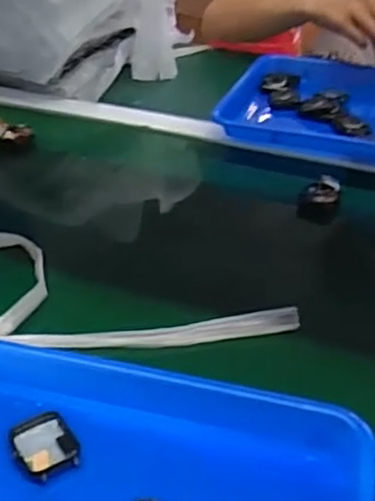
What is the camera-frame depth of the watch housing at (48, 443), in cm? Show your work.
Edge pixels: (16, 462), (73, 433)
Physical size across the view ~ 4.2 cm
Size in the image = sqrt((73 - 16)**2 + (462 - 433)**2) = 64 px
Focal length ~ 660 px
Depth = focal length * physical size / size in the image = 660 * 4.2 / 64 = 43.3 cm
